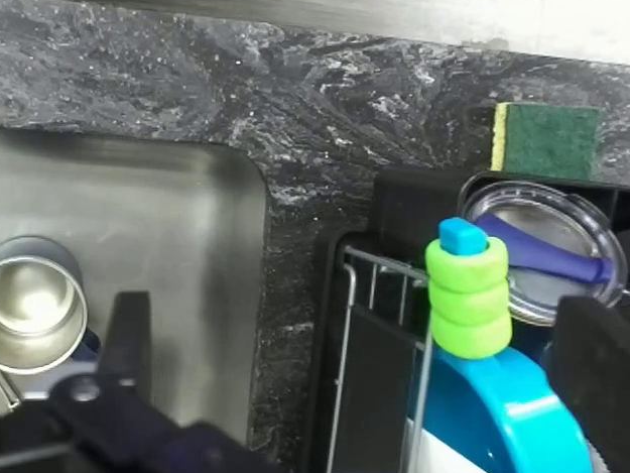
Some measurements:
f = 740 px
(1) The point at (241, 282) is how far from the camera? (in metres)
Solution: 0.59 meters
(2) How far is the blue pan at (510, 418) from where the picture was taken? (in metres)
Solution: 0.37 meters
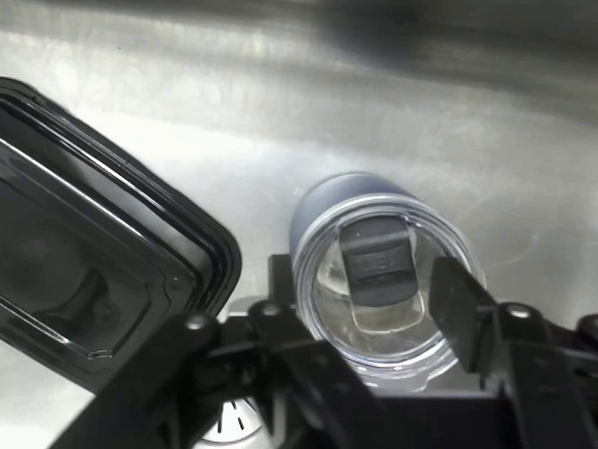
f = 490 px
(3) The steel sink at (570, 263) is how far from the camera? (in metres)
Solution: 0.34 meters
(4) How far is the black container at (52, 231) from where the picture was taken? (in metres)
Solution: 0.28 meters
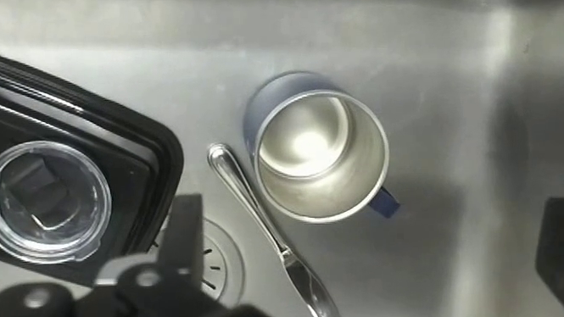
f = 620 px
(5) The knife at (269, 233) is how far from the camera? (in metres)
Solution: 0.51 meters
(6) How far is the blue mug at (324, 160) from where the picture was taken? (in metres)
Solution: 0.49 meters
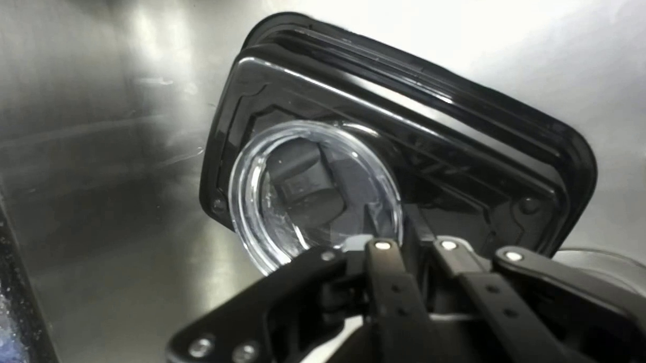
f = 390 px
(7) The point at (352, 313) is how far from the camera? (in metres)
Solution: 0.13 meters
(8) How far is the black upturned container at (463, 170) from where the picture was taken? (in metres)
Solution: 0.18 meters
